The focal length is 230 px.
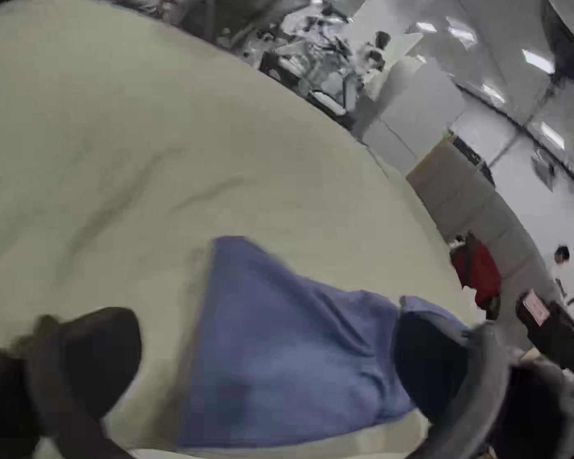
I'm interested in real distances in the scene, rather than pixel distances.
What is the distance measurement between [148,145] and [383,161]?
44.75 inches

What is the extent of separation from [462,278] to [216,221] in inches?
36.91

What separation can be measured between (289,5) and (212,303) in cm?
117.9

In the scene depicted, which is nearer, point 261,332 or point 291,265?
point 261,332

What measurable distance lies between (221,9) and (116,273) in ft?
3.720

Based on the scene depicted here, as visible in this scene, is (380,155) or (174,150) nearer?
(174,150)

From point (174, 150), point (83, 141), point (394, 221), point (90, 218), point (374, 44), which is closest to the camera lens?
point (90, 218)

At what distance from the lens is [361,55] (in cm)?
224.4

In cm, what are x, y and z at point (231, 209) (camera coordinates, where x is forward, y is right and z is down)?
(24.9, -6.0, -2.1)

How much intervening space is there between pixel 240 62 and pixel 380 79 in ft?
10.509

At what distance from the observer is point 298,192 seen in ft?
1.198

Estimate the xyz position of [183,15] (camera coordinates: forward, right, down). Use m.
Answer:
(0.684, -0.461, -0.965)

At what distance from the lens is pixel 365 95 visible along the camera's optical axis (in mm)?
3182

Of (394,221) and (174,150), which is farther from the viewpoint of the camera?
(394,221)

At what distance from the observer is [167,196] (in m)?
0.204

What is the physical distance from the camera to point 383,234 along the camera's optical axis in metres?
0.485

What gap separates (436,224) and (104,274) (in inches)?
49.41

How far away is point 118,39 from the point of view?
31.9 centimetres

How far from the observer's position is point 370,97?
3.079m

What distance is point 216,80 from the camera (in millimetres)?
466

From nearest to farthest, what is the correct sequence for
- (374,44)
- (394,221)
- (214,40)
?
(394,221)
(214,40)
(374,44)

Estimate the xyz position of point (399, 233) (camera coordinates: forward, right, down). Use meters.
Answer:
(0.568, 0.292, 0.015)

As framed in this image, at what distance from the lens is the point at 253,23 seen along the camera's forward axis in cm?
81.4
